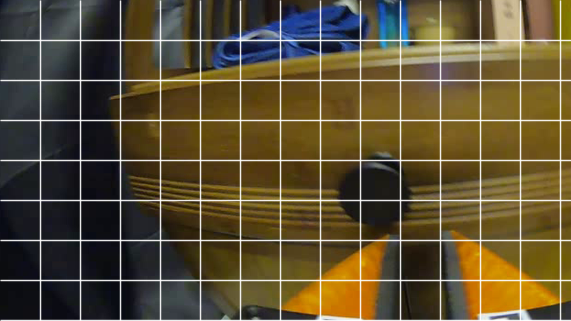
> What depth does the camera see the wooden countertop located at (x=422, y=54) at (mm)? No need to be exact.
174
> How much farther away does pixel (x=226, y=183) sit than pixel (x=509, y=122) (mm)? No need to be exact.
109
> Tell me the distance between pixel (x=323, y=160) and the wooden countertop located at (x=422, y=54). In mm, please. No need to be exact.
113
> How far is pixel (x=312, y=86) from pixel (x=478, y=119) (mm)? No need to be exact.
121
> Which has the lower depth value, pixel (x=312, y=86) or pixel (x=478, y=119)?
pixel (x=478, y=119)
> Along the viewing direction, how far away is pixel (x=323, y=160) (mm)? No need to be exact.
223
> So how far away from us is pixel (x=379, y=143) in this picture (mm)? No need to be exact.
202
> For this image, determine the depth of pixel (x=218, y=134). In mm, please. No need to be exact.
257
